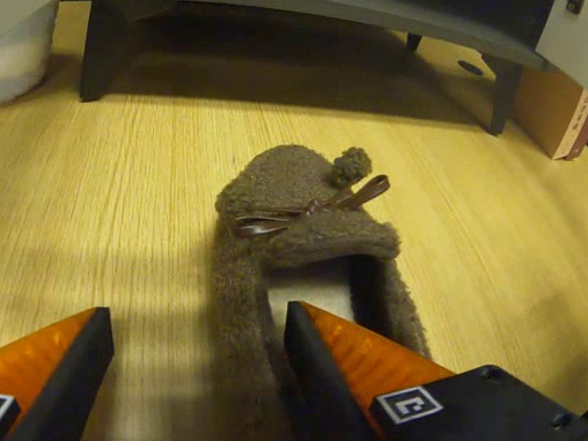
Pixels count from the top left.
Relative to the camera, the spot at pixel column 398, row 120 is deeper than the spot at pixel column 446, row 374 by 10.9 in.
The spot at pixel column 410, row 65 lies at a distance from the spot at pixel column 398, row 120 of about 7.6 in.
The photo places the spot at pixel column 17, row 111 at a depth of 9.7 in.
